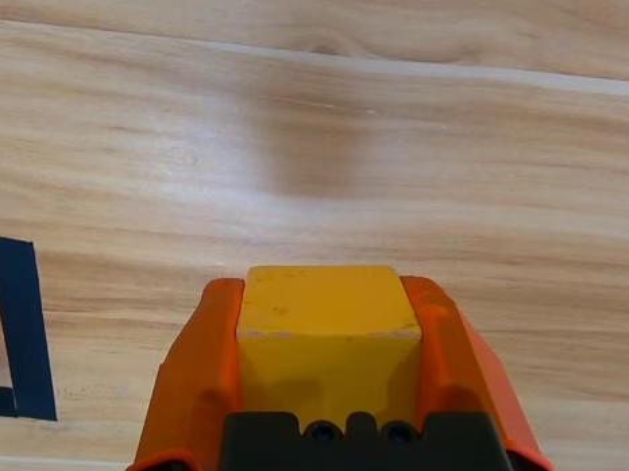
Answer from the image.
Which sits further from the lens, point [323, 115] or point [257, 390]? point [323, 115]
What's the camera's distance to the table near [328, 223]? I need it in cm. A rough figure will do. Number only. 23
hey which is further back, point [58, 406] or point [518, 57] point [58, 406]
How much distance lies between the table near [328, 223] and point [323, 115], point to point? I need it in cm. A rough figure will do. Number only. 5
